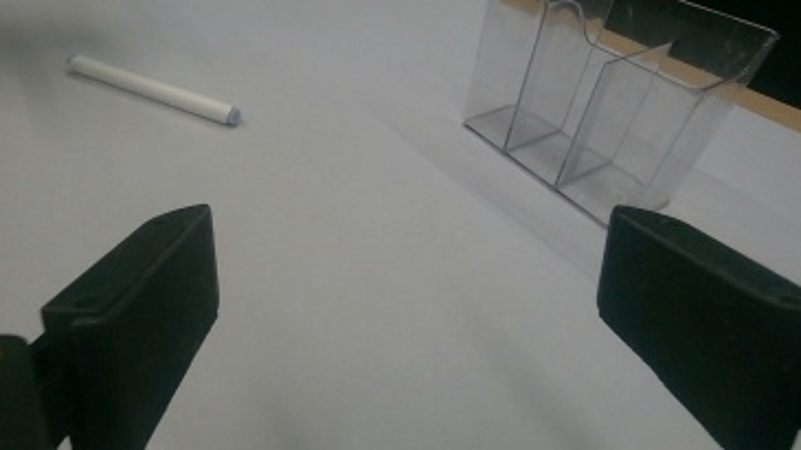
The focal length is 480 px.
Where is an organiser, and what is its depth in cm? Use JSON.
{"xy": [615, 66], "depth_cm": 22.3}
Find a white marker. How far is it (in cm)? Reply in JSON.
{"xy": [187, 102], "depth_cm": 30.9}
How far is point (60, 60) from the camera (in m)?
0.356
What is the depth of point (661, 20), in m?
0.251
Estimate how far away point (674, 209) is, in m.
0.274
